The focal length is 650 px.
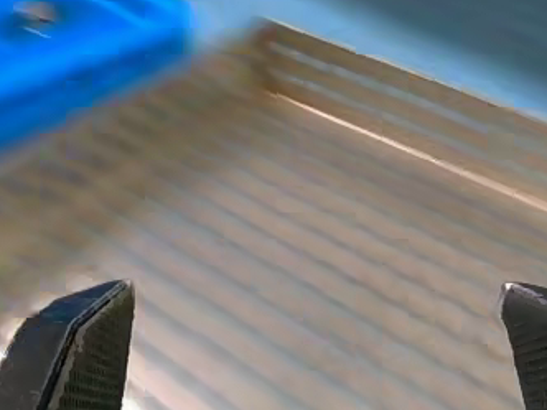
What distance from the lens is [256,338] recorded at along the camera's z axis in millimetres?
225

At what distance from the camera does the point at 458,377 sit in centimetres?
21.6

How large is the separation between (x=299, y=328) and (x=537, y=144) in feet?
0.45

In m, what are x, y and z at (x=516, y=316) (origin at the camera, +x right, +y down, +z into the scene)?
(0.038, 0.018, 0.102)

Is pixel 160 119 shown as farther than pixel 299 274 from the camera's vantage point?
Yes

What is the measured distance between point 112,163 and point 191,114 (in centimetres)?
5.5

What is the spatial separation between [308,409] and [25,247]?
0.12 m

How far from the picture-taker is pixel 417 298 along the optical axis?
0.24 m

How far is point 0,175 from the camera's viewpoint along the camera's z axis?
0.839 feet

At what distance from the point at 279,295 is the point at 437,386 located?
0.211 feet

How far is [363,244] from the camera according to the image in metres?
0.26

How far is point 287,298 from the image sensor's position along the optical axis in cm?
24.0

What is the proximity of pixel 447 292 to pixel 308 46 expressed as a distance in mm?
146

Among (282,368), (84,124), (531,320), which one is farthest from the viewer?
(84,124)

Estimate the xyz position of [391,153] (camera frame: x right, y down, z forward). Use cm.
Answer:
(5.6, -2.4, 31.1)

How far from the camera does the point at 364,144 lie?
12.48 inches

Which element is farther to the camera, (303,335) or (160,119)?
(160,119)

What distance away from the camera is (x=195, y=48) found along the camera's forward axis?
0.31 metres

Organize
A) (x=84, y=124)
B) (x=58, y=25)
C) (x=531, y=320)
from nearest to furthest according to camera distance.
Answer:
(x=531, y=320) < (x=84, y=124) < (x=58, y=25)

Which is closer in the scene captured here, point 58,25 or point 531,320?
point 531,320

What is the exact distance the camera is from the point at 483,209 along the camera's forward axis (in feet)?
0.93

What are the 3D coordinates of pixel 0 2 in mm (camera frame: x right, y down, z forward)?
(-152, -113, 360)

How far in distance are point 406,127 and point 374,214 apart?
6.0cm
